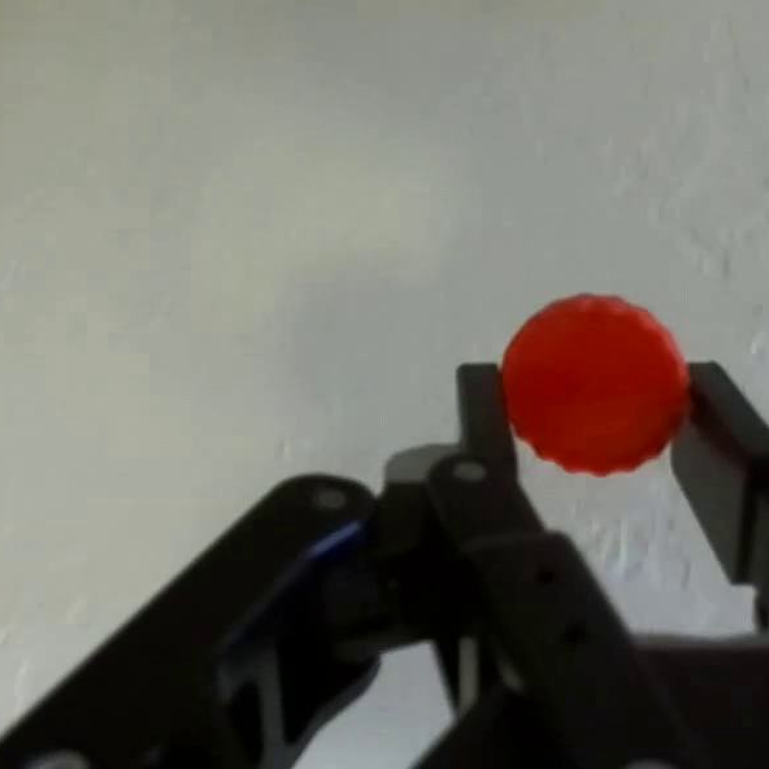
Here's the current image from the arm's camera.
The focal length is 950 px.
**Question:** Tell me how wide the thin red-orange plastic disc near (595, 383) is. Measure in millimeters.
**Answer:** 30 mm

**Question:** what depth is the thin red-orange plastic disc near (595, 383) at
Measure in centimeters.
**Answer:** 15.3 cm

